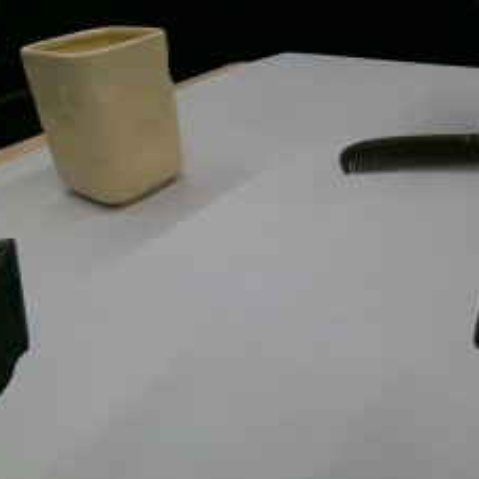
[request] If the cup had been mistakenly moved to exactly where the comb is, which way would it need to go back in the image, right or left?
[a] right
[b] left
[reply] [b]
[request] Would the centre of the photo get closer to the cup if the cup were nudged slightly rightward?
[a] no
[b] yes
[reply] [b]
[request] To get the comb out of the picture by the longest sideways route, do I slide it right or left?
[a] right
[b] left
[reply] [b]
